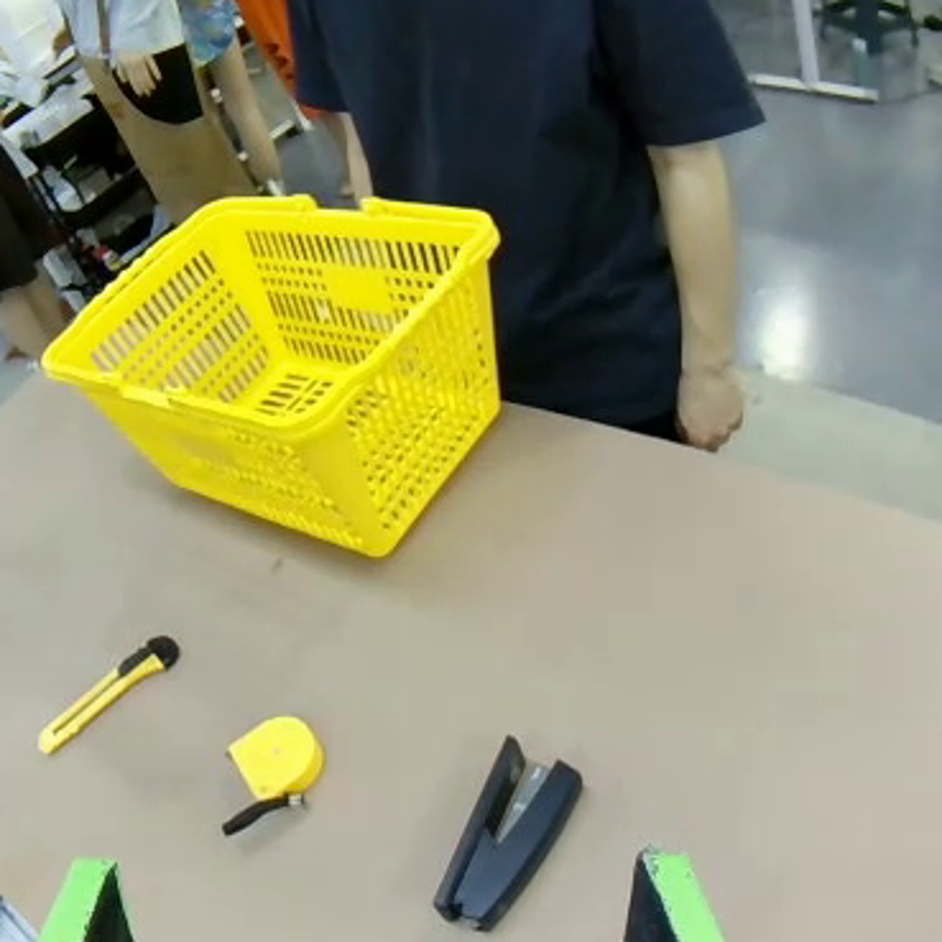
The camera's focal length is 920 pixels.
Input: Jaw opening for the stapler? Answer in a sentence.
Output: I'd put it at 2.0 inches.
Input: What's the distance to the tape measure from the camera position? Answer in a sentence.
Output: The tape measure sits about 25.1 inches away.
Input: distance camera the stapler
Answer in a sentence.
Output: It's about 21.1 inches away.
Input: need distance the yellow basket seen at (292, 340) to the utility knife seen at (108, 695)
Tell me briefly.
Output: Straight line: 16.4 inches.
